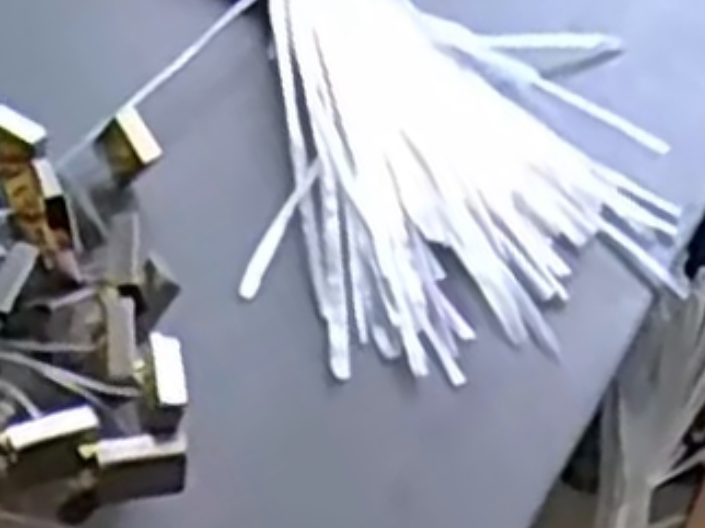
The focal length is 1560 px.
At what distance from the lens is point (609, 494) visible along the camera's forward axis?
1192 millimetres

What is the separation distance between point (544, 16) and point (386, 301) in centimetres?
25.8

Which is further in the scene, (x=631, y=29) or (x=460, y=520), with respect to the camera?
(x=631, y=29)

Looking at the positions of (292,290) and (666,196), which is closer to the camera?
(292,290)

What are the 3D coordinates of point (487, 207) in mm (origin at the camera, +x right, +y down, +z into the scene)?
(61, -26, 709)

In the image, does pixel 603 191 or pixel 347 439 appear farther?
pixel 603 191

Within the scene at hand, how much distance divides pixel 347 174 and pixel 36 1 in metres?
0.220

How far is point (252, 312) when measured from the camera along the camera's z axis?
0.679 metres

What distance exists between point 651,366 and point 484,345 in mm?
458

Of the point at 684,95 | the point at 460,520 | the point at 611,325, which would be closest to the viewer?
the point at 460,520

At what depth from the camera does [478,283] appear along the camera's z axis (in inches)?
26.94

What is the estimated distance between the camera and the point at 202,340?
0.671m

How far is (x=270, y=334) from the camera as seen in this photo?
0.672 m

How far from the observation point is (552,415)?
2.190ft

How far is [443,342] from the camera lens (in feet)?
2.194

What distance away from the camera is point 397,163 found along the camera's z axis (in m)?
0.707

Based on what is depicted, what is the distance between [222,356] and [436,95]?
6.63 inches

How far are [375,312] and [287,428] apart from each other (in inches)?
2.60

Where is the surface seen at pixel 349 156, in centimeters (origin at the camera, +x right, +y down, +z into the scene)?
(-0.1, -4.9, 71.1)

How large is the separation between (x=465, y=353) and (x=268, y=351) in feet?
0.277

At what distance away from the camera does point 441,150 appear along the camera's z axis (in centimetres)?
71.9

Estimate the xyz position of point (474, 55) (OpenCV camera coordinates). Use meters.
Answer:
(0.059, -0.102, 0.759)

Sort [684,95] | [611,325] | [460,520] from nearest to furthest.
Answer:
[460,520] < [611,325] < [684,95]
